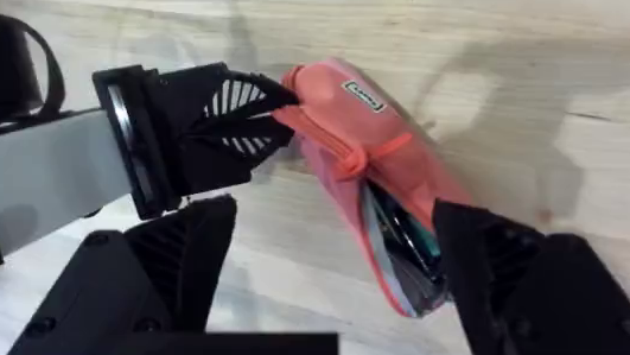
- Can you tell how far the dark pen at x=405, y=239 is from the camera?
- 325 mm.
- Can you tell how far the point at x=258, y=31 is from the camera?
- 416 mm.
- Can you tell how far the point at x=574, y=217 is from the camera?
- 341 mm.
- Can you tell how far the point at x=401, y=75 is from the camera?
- 373 mm.
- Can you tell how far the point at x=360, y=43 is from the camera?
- 382 mm.
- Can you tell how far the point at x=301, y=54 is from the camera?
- 404 mm.
